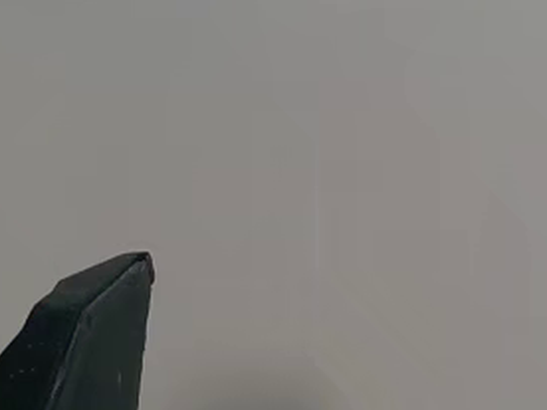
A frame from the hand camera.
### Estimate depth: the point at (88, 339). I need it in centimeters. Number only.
9.6

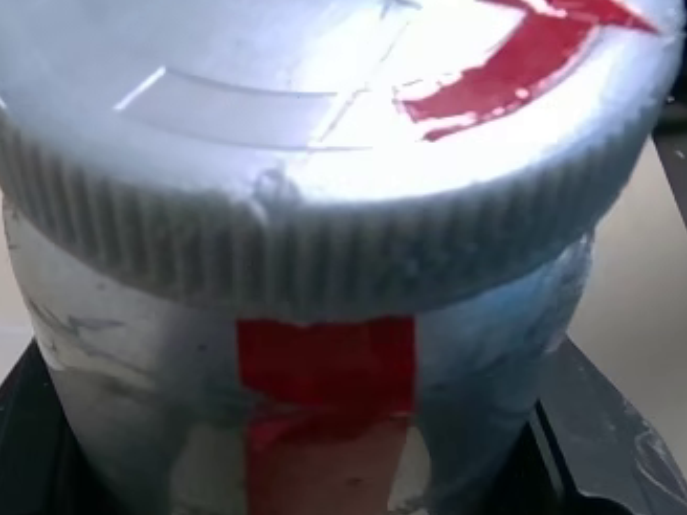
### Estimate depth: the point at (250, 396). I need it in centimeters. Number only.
6.5

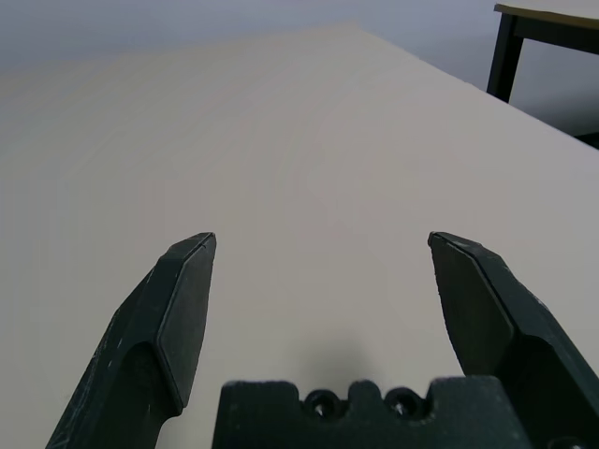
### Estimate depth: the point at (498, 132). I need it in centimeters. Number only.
33.4

